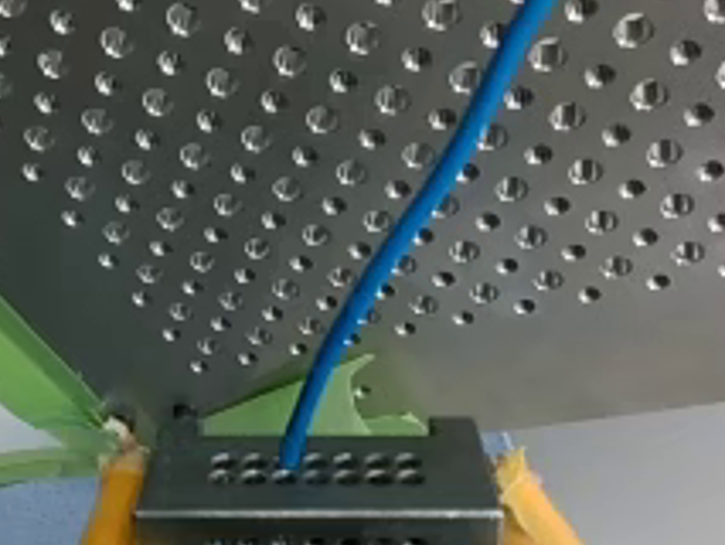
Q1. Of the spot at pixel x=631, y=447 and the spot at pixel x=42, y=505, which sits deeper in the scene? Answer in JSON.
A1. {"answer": "spot at pixel x=631, y=447"}

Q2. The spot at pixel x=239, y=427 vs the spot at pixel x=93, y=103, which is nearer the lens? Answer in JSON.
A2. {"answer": "spot at pixel x=93, y=103"}

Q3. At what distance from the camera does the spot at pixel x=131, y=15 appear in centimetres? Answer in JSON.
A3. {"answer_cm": 26.0}

